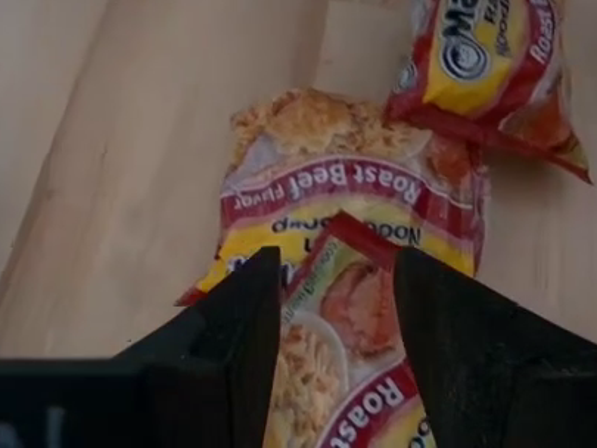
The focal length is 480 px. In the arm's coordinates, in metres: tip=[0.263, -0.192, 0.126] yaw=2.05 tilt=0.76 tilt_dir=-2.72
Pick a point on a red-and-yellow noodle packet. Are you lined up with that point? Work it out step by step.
Red-and-yellow noodle packet: at (332, 358)
Spot straight below the gripper: (314, 323)
Error right in the image ~ 0.007 m
Error up in the image ~ -0.014 m
Image right, in the arm's axes = (cos(yaw), sin(yaw)) = (cos(2.05), sin(2.05)) = (-0.461, 0.887)
Image up, in the arm's axes = (-sin(yaw), cos(yaw)) = (-0.887, -0.461)
Move = error right * image right + error up * image up = 0.007 * (-0.461, 0.887) + (-0.014) * (-0.887, -0.461) = (0.009, 0.013) m
New position = tip + move = (0.263, -0.192) + (0.009, 0.013) = (0.272, -0.179) m
Length of the move = sqrt(0.009**2 + 0.013**2) = 0.016 m
Lined up (within 0.02 m)? 0.016 < 0.02, so yes
